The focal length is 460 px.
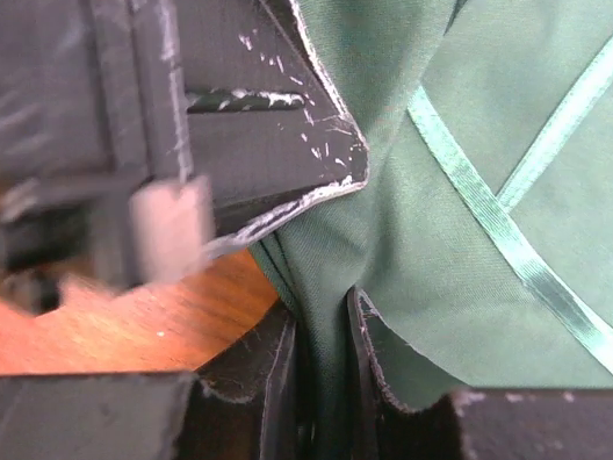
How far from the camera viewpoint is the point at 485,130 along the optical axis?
152 millimetres

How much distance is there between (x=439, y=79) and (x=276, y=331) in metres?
0.097

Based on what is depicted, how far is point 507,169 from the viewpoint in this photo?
0.155 meters

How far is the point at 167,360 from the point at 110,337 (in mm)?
19

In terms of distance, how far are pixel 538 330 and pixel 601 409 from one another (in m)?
0.152

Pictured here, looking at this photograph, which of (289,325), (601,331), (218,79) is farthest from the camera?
(601,331)

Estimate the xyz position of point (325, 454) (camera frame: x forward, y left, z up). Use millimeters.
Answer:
(126, -5, -63)

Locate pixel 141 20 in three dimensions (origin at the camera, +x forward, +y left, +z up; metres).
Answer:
(0.050, 0.018, 0.022)

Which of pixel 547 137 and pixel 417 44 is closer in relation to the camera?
pixel 417 44

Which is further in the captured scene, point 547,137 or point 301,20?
point 547,137

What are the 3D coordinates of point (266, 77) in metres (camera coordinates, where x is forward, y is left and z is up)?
(0.094, 0.008, 0.031)

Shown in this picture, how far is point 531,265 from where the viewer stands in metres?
0.161

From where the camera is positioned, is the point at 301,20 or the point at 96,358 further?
the point at 96,358

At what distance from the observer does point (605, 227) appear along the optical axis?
0.165 metres

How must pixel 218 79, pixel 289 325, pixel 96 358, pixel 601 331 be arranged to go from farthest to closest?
pixel 601 331
pixel 96 358
pixel 289 325
pixel 218 79

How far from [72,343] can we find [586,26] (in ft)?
0.646

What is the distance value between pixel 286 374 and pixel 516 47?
131mm

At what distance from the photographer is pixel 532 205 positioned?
0.159m

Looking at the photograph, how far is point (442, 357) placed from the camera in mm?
164

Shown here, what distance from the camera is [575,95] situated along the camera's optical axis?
0.153 m

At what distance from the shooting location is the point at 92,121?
4.2 cm

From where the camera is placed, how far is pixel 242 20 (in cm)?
8.7

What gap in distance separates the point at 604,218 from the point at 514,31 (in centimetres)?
7.7
